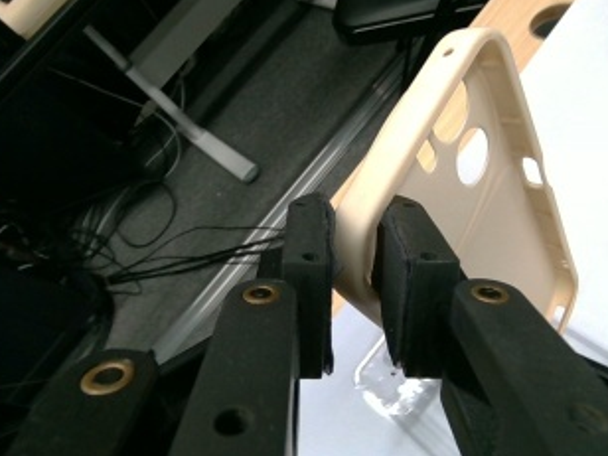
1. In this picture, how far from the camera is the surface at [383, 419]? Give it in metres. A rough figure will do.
0.31 metres
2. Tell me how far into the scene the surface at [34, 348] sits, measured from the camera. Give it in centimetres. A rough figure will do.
130 centimetres
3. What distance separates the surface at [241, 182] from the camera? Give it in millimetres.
1453 millimetres
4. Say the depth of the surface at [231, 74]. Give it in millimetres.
1771 millimetres
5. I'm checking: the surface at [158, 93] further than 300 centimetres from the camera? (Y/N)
N
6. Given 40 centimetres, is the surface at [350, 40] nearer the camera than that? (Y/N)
N
